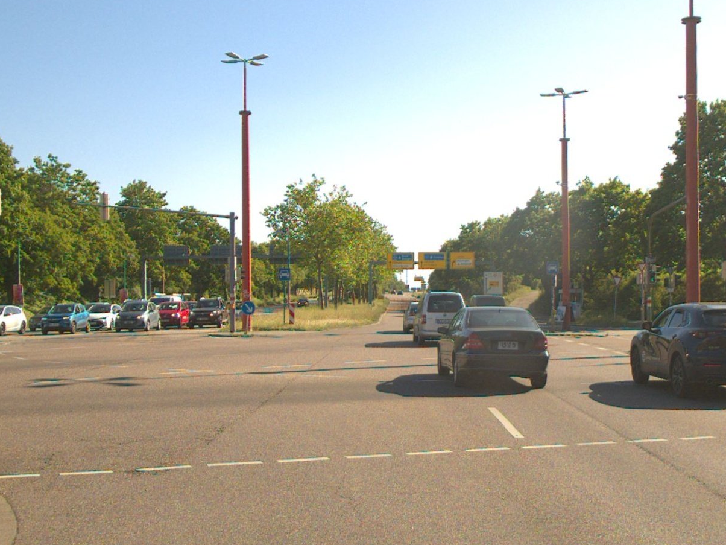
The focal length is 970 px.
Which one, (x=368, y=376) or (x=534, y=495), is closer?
(x=534, y=495)

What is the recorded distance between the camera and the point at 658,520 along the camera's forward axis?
7029 mm

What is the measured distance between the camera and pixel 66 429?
38.6 ft

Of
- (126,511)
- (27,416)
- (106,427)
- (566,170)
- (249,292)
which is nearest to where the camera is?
(126,511)

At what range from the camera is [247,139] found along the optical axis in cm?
4732

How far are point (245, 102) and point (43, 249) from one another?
3393 cm

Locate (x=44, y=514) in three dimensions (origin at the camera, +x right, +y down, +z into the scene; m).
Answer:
(-2.37, 1.72, 7.27)

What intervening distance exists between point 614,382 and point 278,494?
11704 mm

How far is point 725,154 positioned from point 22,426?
2528 inches

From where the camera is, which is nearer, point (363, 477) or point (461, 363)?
point (363, 477)

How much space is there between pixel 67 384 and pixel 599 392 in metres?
9.43

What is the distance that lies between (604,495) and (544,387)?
950 cm

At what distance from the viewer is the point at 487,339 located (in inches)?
653

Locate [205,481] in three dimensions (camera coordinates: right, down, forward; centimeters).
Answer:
(-139, 174, 855)

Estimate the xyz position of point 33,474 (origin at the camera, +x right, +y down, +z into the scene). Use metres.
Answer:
(-3.00, 1.75, 8.90)

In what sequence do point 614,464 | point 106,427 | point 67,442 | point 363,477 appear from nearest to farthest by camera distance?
point 363,477, point 614,464, point 67,442, point 106,427

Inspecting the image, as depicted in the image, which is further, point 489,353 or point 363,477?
point 489,353

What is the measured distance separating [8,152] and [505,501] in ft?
210

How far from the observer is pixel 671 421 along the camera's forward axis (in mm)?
12790

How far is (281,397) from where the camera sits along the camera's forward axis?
51.1ft

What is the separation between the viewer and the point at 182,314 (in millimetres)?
56449

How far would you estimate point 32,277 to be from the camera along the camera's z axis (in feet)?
245

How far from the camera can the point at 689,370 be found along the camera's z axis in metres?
15.7
